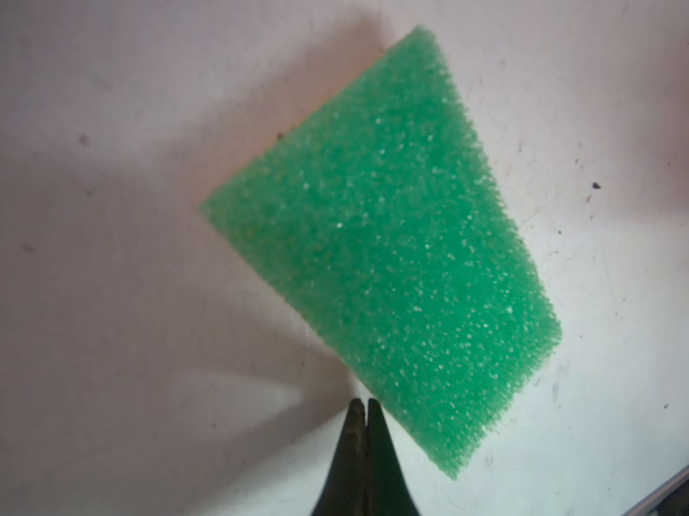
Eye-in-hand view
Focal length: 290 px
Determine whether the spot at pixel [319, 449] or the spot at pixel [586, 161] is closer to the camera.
spot at pixel [319, 449]
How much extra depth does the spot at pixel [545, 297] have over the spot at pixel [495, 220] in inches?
0.8
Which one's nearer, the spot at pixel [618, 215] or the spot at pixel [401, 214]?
spot at pixel [401, 214]
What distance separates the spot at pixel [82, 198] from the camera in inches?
2.6
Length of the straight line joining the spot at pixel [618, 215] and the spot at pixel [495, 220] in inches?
3.5
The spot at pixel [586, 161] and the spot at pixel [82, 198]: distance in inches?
7.0
